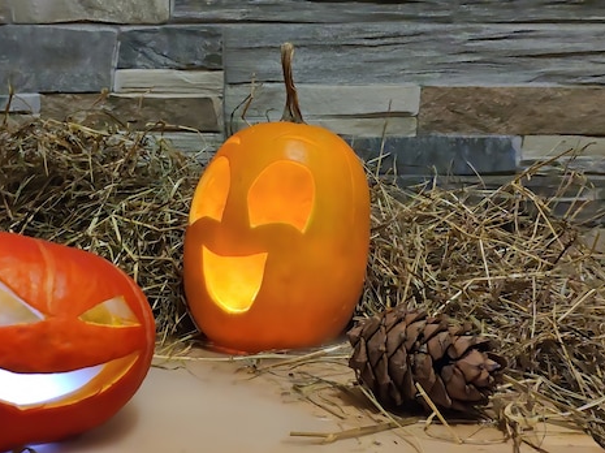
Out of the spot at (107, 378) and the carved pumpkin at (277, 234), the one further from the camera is the carved pumpkin at (277, 234).
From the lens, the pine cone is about 67.5 centimeters away.
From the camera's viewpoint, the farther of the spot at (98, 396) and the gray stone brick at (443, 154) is the gray stone brick at (443, 154).
